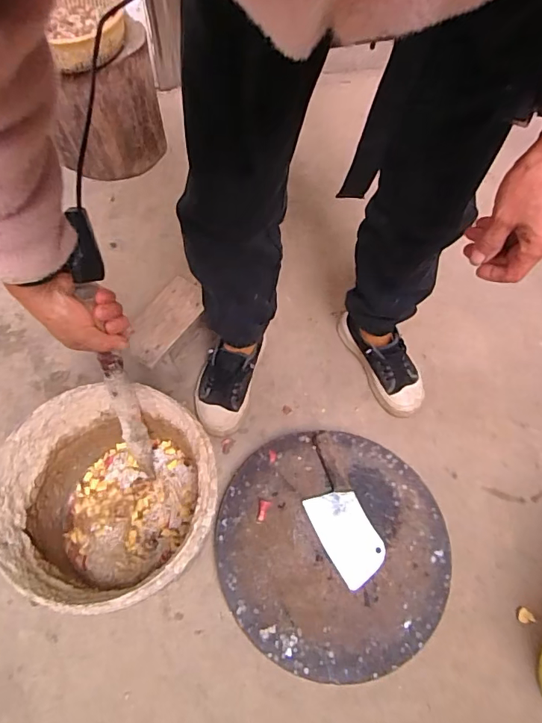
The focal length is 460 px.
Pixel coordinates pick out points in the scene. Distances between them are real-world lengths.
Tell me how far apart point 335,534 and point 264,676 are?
0.220 metres

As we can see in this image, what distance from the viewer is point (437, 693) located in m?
0.653

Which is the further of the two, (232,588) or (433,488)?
(433,488)

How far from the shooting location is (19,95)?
0.306m

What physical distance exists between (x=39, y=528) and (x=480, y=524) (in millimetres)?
690

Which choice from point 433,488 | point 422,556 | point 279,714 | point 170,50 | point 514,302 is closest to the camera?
point 279,714

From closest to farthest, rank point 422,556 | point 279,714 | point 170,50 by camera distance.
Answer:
point 279,714 → point 422,556 → point 170,50

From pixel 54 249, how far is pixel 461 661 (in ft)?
2.499

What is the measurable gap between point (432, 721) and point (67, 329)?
0.705 meters

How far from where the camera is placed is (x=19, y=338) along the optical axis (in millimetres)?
920

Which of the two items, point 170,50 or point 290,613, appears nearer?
point 290,613

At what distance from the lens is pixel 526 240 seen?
15.06 inches

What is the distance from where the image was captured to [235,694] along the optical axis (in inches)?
25.48

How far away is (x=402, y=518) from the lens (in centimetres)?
74.1

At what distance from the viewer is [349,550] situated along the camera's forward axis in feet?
2.342

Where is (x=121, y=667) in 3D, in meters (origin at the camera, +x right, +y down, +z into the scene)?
(-0.217, 0.443, 0.667)

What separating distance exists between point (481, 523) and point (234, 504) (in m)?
0.423

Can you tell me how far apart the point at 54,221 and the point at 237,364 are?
0.459m

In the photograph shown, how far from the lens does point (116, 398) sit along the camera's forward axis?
0.571 metres

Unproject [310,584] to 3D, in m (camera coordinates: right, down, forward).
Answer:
(0.059, 0.336, 0.694)

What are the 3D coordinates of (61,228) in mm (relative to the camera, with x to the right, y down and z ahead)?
(-190, -120, 417)

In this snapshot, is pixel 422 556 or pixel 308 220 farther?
pixel 308 220

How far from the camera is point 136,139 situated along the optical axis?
3.454 ft
